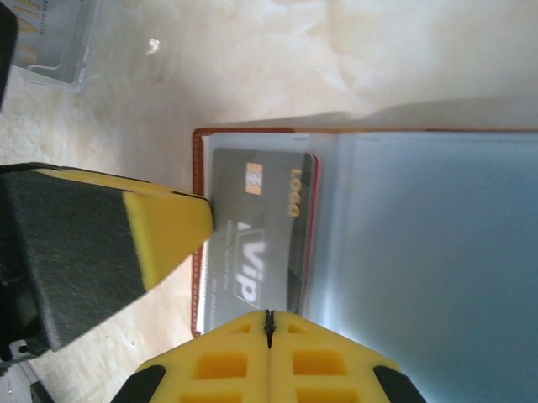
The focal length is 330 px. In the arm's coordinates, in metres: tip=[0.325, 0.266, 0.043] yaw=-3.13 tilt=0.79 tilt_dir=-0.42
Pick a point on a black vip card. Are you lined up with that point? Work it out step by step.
Black vip card: pixel (262, 189)
Spot straight below the gripper: (317, 302)
Error right in the image ≈ -0.028 m
Error up in the image ≈ 0.036 m
Image right, in the arm's axes = (cos(yaw), sin(yaw)) = (cos(-3.13), sin(-3.13)) = (-1.000, -0.012)
Image up, in the arm's axes = (-sin(yaw), cos(yaw)) = (0.012, -1.000)
Move = error right · image right + error up · image up = -0.028 · (-1.000, -0.012) + 0.036 · (0.012, -1.000) = (0.028, -0.036) m
Goal = tip + move = (0.325, 0.266) + (0.028, -0.036) = (0.353, 0.230) m
Length of the move = √(0.028² + (-0.036)²) = 0.046 m
Lined up (within 0.02 m)? 0.046 ≥ 0.02, so no
